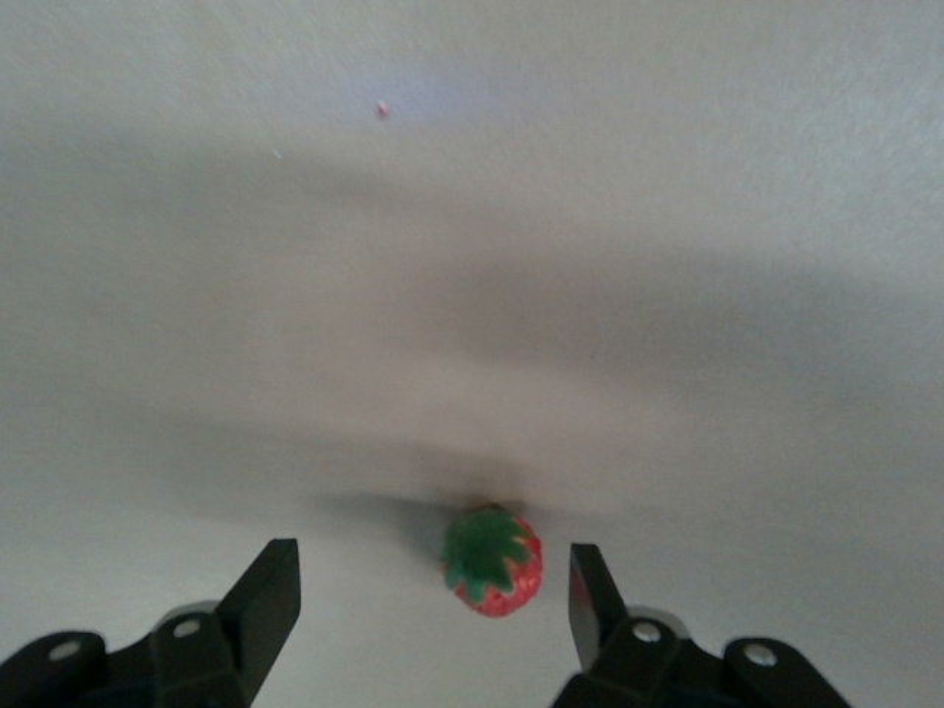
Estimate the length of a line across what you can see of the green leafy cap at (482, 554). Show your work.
Actual size ≈ 2.5 cm
Edges: (444, 566), (523, 542)
Size in pixels = √((523 - 444)² + (566 - 542)²) = 83 px
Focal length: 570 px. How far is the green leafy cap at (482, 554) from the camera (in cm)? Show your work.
Depth = focal length · actual size / size in pixels = 570 · 2.5 / 83 = 17.2 cm
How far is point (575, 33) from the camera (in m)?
0.140
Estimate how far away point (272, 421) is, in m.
0.180
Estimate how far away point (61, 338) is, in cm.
17.3
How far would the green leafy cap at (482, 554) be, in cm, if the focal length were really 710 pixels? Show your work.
Depth = focal length · actual size / size in pixels = 710 · 2.5 / 83 = 21.4 cm
